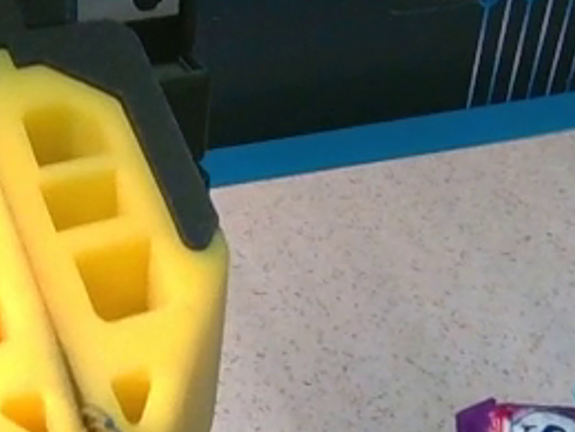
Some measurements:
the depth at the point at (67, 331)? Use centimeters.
Estimated at 10 centimeters.
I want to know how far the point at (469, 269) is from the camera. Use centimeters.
60 centimeters.
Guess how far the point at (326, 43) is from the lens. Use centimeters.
That's 73 centimeters.
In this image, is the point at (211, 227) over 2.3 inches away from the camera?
Yes
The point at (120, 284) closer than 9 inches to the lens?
Yes
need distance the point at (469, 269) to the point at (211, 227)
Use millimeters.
It comes to 510 millimeters.
